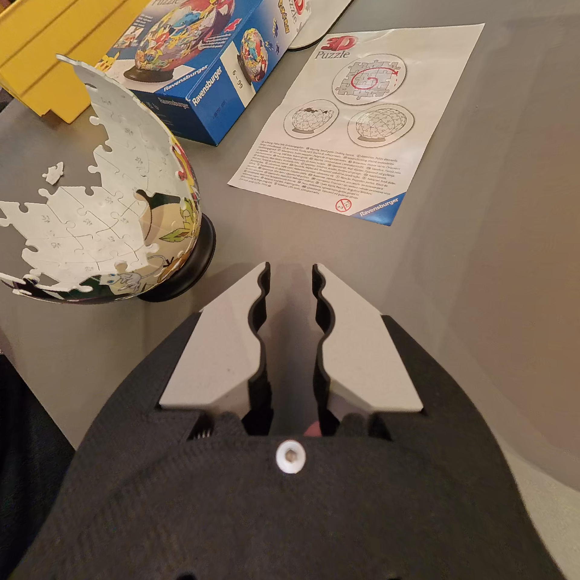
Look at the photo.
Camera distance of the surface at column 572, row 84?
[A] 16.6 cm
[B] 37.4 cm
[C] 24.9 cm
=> [A]
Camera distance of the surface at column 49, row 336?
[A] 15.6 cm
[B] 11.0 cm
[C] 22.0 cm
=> [C]
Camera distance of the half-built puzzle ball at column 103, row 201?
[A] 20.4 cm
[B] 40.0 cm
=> [A]
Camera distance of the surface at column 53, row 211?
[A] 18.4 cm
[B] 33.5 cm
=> [A]
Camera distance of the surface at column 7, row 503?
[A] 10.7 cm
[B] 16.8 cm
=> [B]
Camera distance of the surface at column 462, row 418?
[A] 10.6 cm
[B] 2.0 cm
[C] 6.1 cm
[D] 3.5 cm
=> [C]
